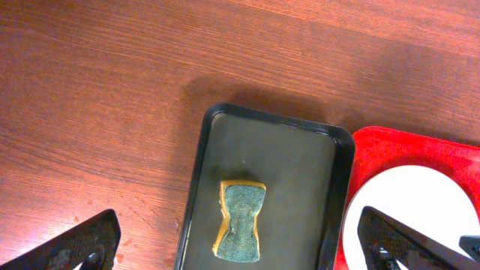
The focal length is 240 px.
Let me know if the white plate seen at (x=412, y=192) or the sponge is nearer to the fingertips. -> The sponge.
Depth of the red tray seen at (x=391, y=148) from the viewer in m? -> Around 0.342 meters.
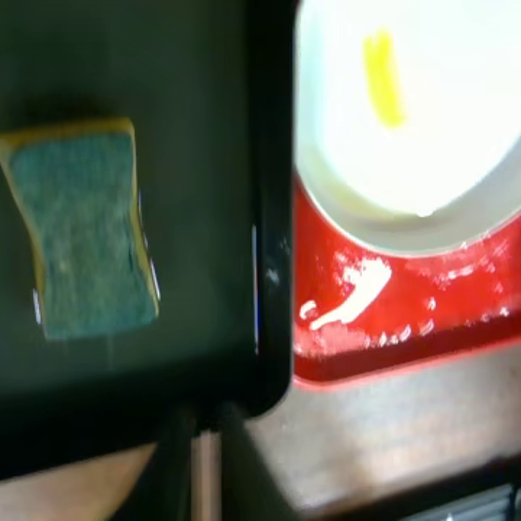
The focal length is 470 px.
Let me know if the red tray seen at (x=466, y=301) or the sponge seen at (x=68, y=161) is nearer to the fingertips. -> The sponge.
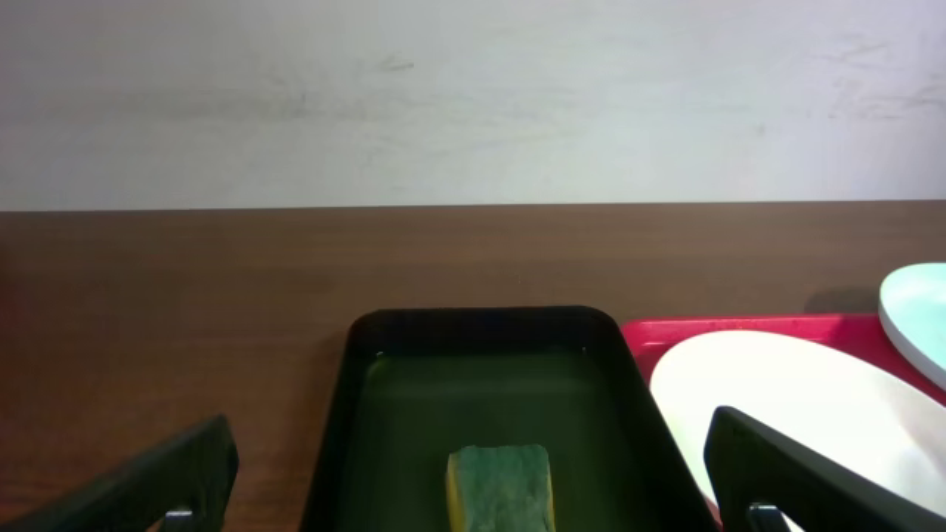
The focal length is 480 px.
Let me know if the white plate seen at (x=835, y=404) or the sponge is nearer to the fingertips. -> The sponge.
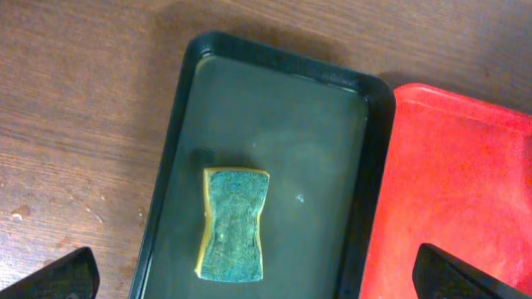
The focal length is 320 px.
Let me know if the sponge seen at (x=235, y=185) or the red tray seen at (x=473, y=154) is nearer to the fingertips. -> The sponge.
